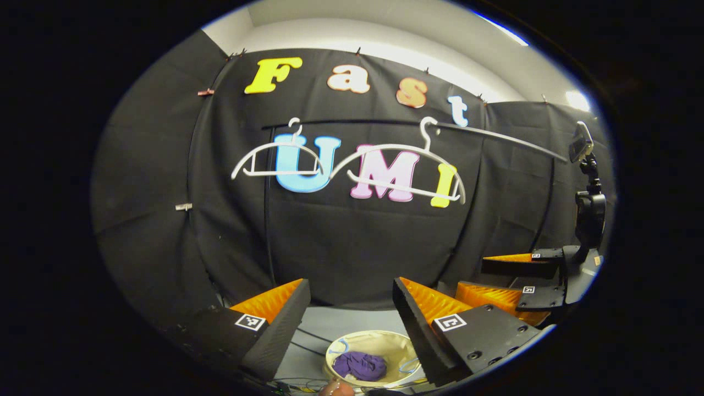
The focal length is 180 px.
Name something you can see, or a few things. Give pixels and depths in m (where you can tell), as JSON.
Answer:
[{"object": "purple clothes", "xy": [360, 366]}, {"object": "laundry hamper", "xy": [379, 344]}, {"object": "dark rail", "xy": [495, 135]}, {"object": "grey floor", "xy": [352, 319], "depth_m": 0.950}]

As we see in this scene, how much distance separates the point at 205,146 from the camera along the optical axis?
66.8 centimetres

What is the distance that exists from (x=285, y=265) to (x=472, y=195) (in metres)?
1.19

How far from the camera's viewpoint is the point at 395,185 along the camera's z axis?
0.88m

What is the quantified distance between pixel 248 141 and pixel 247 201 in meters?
0.35

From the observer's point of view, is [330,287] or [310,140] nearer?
[310,140]

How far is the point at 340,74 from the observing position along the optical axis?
2.445 ft

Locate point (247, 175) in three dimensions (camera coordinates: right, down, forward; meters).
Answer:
(-0.528, -0.149, 0.767)

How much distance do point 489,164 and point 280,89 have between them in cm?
127.1

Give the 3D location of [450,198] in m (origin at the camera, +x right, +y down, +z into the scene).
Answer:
(0.552, -0.016, 0.882)

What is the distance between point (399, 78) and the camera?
79.6 cm

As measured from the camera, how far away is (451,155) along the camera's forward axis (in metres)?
0.87

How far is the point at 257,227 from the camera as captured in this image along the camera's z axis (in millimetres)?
821

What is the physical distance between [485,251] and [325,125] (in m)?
1.22

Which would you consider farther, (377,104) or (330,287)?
(330,287)

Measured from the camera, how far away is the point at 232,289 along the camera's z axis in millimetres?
813

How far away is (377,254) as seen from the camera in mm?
923
